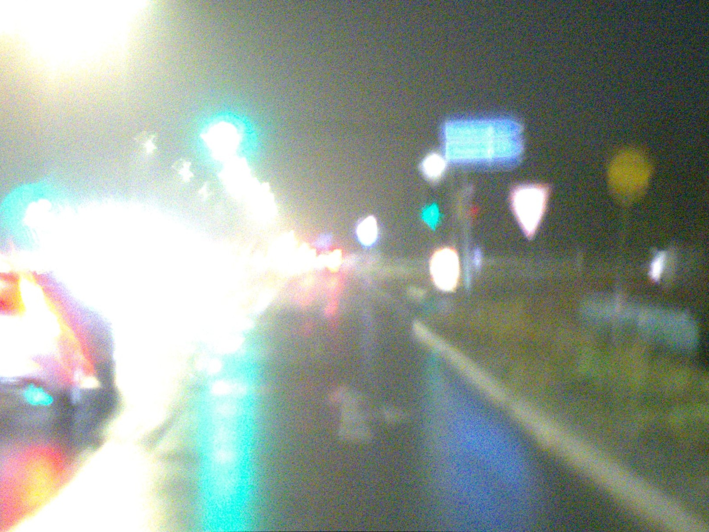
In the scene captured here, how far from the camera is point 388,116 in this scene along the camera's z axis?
48.7 m

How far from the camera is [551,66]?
1909 inches

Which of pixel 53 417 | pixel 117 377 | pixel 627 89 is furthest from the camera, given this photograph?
pixel 627 89

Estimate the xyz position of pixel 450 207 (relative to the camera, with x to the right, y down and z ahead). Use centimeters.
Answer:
(308, -188, 4875)

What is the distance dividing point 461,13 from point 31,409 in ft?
122

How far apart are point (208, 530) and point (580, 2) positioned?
41.3 m

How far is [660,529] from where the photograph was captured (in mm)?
8650

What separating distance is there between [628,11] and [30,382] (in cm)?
3793

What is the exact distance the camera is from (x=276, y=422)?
13480mm

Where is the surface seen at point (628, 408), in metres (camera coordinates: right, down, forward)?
(2.19, 1.12, 12.14)

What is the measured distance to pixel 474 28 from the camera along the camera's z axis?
158 feet

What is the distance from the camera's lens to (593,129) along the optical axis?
1898 inches

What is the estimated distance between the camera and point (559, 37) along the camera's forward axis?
48081mm

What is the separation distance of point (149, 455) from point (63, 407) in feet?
5.56

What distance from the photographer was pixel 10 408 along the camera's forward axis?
12.6m

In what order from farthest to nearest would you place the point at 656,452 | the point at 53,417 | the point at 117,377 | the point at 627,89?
the point at 627,89 > the point at 117,377 > the point at 53,417 > the point at 656,452

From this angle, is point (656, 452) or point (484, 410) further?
point (484, 410)

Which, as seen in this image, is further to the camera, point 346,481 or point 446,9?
point 446,9

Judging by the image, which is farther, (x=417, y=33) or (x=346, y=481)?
(x=417, y=33)

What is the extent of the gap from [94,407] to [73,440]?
1.70 m

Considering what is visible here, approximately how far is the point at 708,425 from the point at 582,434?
3.43 feet

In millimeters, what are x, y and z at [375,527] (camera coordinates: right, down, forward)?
(115, 1437, 8398)

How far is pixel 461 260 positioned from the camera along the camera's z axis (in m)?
47.0
